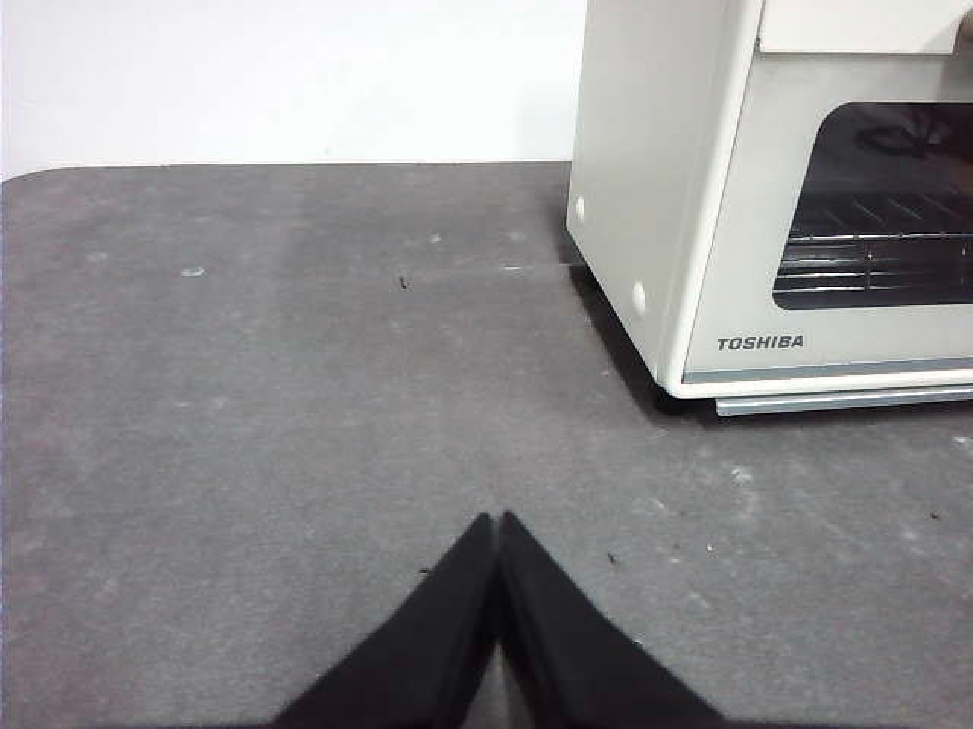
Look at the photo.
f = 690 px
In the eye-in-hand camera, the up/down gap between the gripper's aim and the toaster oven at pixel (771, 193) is 1.5 in up.
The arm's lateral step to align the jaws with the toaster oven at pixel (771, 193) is 4.2 in to the right.
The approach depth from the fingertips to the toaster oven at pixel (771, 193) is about 6.8 in.
